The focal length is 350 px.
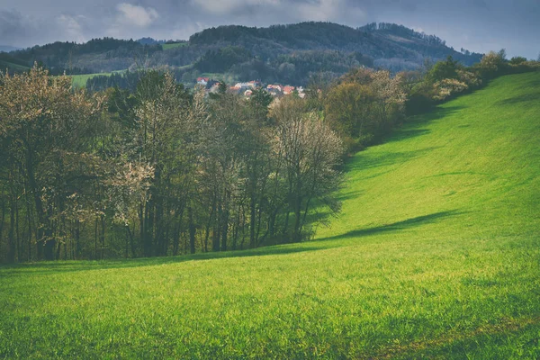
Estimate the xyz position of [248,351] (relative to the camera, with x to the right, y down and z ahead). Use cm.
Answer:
(-48, 385, 778)

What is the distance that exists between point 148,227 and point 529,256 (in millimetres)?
36653

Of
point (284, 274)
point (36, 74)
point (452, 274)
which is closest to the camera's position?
point (452, 274)

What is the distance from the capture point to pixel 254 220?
48.6 meters

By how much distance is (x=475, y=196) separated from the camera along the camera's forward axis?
4506cm

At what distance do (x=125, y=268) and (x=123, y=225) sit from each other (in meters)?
20.3

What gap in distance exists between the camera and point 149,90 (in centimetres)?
4169

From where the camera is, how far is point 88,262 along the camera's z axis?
29109mm

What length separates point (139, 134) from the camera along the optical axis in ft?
123

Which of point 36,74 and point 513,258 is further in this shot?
point 36,74

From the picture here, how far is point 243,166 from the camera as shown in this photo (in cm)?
4450

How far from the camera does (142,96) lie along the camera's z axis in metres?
41.8

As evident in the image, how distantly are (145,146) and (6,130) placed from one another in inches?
474

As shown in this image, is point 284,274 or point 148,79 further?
point 148,79

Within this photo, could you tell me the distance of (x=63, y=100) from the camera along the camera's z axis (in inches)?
1236

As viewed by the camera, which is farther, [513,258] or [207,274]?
[207,274]

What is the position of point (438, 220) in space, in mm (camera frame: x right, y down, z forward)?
(19089, 4530, 39156)

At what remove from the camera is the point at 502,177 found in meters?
48.1

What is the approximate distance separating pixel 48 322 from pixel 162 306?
3.30 meters

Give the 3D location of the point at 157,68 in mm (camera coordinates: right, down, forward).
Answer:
(-13322, -13215, 41156)

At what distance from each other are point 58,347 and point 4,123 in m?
27.2

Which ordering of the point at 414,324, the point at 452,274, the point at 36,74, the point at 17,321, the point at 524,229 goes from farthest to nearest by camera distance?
the point at 36,74, the point at 524,229, the point at 452,274, the point at 17,321, the point at 414,324

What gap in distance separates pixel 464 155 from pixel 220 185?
46.5 m
